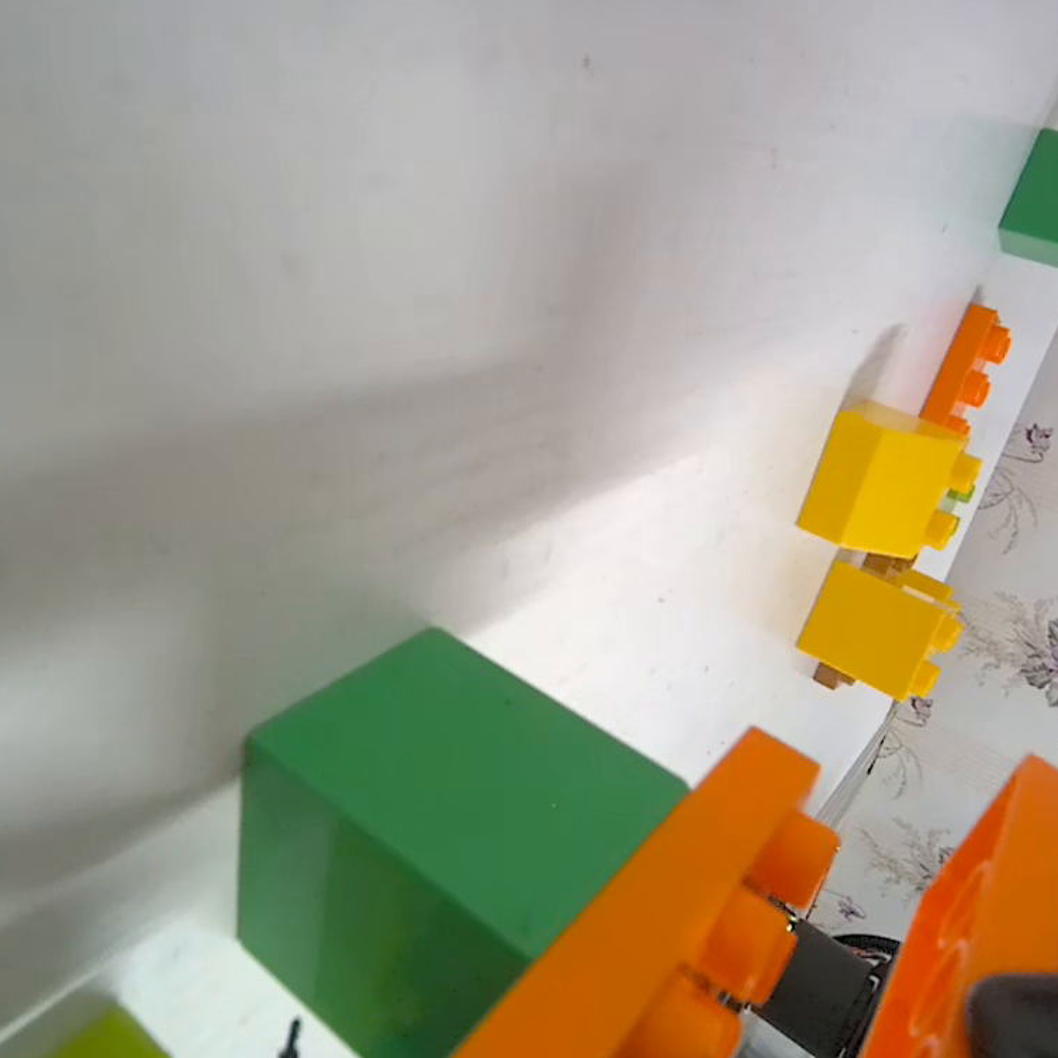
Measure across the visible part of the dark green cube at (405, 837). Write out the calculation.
Real span ≈ 4.4 cm
Edges: (279, 981), (536, 689)
Span in pixels = √((536 - 279)² + (981 - 689)²) = 389 px
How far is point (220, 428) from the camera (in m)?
0.08
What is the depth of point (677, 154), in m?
0.12
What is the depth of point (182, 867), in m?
0.10
